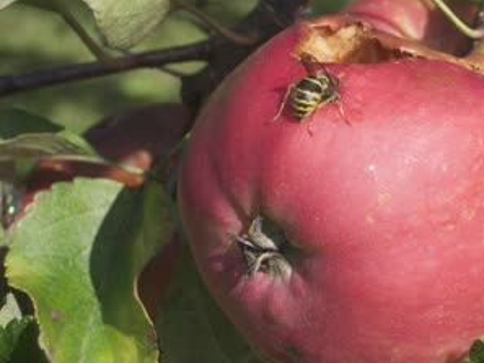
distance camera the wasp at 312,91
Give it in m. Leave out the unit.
0.321
